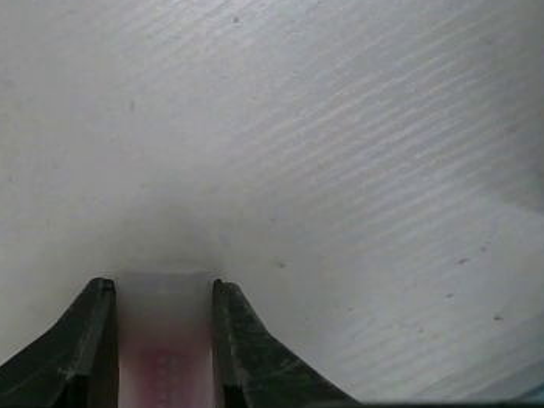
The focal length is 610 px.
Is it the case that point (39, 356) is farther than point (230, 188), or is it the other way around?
point (230, 188)

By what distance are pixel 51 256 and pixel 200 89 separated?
2.18 inches

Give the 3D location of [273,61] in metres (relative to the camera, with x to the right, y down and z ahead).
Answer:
(0.000, -0.033, 0.143)

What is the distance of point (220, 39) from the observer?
0.141 meters

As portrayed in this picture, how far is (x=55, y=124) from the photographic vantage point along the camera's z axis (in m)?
0.141

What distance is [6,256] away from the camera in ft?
0.476

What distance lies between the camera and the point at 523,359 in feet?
0.520

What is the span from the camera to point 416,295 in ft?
0.505

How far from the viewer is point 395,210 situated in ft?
0.493

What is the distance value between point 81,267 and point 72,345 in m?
0.054

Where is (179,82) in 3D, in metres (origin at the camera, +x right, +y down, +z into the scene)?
(-0.022, -0.028, 0.142)

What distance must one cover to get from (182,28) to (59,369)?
0.280 feet

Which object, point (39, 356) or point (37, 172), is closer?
point (39, 356)

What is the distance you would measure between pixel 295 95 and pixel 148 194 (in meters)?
0.042

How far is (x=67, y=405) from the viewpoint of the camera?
0.074 m

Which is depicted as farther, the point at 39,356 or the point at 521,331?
the point at 521,331

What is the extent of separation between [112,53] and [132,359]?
72 mm

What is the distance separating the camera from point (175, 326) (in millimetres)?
143

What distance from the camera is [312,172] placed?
14.7 cm

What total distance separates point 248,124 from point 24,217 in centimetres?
6.0

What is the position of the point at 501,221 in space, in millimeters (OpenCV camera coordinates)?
(54, 4, 153)
